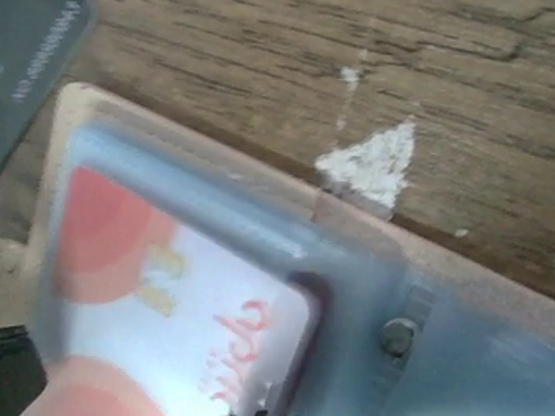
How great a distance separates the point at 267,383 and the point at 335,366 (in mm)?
11

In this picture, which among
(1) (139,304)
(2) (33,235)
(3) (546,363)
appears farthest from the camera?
(2) (33,235)

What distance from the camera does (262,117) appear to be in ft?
0.34

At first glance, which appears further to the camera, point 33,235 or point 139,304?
point 33,235

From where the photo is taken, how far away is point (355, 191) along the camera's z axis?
97 millimetres

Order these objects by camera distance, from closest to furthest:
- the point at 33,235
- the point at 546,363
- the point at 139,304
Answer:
1. the point at 546,363
2. the point at 139,304
3. the point at 33,235

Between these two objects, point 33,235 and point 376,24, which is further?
point 33,235

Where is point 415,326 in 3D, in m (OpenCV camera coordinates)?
(0.020, 0.017, 0.089)

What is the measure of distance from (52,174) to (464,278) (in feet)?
0.28

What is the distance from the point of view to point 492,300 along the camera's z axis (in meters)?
0.09

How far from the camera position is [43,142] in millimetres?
130

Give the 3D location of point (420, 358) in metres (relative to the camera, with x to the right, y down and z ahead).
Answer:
(0.020, 0.022, 0.089)

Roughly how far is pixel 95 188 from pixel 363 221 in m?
0.05

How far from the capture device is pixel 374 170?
95 millimetres

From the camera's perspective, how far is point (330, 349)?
3.65 inches

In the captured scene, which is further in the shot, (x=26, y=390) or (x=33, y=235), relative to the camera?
(x=33, y=235)

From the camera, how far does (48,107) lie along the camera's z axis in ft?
0.42

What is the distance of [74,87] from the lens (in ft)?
0.40

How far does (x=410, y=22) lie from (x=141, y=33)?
5.0 centimetres

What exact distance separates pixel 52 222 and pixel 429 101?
0.07 m

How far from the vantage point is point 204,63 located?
0.352ft

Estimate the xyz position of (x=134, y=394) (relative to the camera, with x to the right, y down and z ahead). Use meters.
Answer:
(-0.026, 0.034, 0.110)

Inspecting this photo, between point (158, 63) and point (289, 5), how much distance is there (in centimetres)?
2.8
